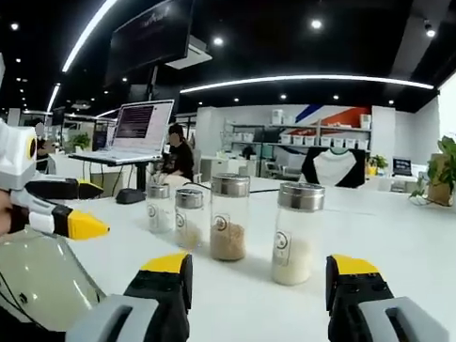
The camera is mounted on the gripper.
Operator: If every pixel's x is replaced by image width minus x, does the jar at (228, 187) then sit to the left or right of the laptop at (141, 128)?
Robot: Left.
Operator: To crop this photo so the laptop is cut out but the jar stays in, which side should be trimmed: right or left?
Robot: Left.
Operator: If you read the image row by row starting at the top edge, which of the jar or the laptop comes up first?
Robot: The laptop.
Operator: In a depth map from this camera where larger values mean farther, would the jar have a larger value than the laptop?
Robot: No.
